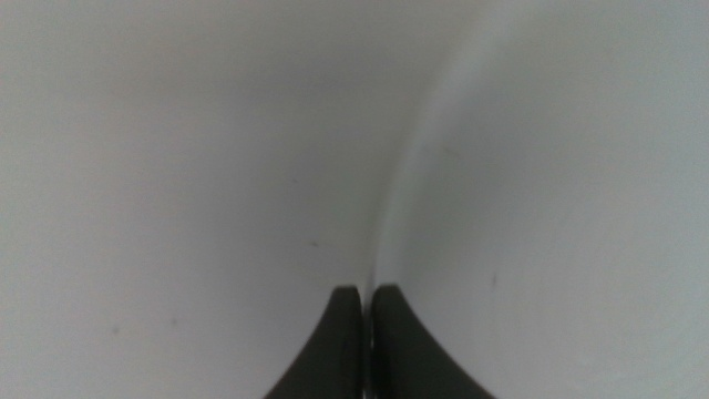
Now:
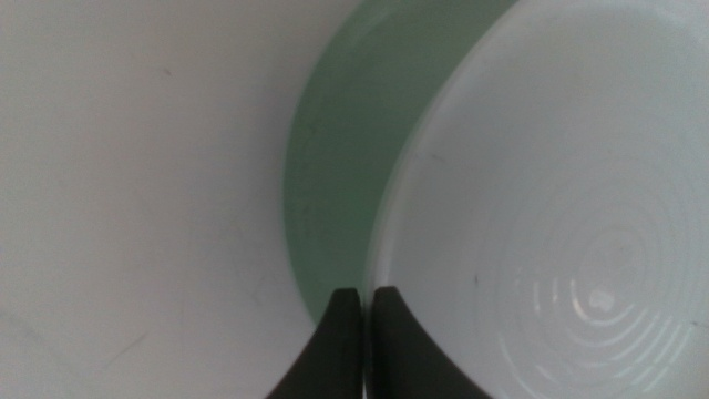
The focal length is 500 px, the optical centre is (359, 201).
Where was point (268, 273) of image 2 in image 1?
out of view
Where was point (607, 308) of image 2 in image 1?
out of view
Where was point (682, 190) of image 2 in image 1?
out of view
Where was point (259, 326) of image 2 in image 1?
out of view
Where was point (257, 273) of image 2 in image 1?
out of view
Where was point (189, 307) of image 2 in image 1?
out of view
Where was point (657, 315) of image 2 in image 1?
out of view
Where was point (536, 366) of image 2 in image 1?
out of view
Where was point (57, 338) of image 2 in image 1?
out of view
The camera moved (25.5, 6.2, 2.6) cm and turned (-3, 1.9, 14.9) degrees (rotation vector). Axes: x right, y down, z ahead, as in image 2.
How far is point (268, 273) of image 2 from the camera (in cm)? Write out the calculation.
In image 1: out of view, so can't triangulate
Estimated depth ≈ 18.4 cm
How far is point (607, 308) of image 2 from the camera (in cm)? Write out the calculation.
In image 1: out of view, so can't triangulate
Estimated depth ≈ 16.1 cm
